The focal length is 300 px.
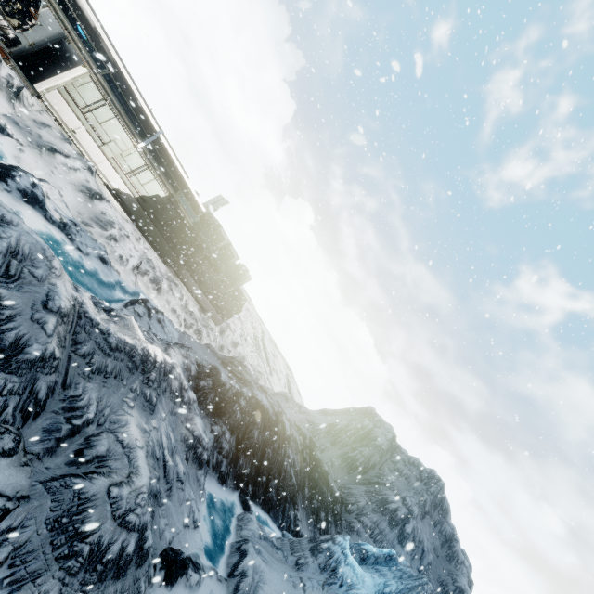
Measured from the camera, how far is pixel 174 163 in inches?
846

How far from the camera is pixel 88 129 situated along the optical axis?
54.1ft

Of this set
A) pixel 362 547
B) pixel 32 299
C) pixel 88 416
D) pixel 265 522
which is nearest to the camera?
pixel 32 299

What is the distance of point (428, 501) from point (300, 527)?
19805mm

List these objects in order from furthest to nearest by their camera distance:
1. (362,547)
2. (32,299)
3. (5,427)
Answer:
(362,547) → (32,299) → (5,427)

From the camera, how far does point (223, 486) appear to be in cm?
1144

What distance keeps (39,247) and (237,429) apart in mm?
10614

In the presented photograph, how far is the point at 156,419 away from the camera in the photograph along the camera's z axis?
801cm

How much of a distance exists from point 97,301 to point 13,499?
5.22m

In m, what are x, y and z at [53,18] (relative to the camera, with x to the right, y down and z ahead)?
(-11.30, -12.94, 13.78)

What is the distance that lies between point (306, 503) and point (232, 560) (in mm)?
12185

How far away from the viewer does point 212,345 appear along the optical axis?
22.4 metres

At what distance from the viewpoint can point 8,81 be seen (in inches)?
484

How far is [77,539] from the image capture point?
446cm

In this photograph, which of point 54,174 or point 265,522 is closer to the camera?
point 54,174

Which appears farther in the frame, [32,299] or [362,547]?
[362,547]

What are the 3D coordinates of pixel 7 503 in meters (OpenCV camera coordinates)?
(-3.97, 2.84, 4.08)

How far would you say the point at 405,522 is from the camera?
23.9m

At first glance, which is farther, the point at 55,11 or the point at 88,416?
the point at 55,11

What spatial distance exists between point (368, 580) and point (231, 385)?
903 centimetres

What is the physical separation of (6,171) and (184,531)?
11.9 metres

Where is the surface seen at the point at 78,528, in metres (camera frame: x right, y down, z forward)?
(-3.33, 3.53, 4.53)

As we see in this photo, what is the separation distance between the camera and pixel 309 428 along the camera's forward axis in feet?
105
